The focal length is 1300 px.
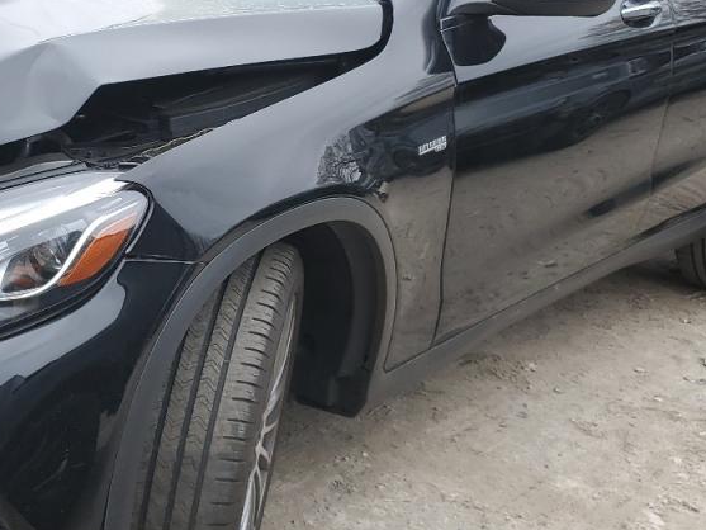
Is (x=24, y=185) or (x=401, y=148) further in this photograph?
(x=401, y=148)

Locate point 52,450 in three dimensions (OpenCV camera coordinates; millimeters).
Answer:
(-490, 304, 2099)

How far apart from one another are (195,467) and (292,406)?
1.40 meters

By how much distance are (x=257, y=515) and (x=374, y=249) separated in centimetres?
61

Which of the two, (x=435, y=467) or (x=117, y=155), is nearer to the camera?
(x=117, y=155)

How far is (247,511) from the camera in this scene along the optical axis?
2602mm

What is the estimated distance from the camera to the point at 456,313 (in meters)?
3.25

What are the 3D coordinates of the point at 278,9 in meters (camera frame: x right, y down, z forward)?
(-0.16, -0.55, 2.78)

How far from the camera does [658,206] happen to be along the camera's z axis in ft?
13.9

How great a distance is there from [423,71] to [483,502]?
1.19 m

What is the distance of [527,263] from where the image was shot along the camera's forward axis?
352cm

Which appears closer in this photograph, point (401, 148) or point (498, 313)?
point (401, 148)

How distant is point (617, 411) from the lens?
416 cm

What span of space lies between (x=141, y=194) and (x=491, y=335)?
1.53 metres

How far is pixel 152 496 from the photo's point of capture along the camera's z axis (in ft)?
7.62

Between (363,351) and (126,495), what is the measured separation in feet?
2.71

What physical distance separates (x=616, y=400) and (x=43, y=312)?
100 inches

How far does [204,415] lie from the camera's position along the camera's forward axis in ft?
7.73

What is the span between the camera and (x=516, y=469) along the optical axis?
12.1 feet

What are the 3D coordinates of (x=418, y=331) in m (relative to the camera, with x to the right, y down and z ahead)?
(0.15, 0.15, 3.09)

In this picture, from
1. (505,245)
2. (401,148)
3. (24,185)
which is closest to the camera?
(24,185)

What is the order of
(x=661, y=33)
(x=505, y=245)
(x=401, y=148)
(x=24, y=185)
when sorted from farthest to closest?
1. (x=661, y=33)
2. (x=505, y=245)
3. (x=401, y=148)
4. (x=24, y=185)

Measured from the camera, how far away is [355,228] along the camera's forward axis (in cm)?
274
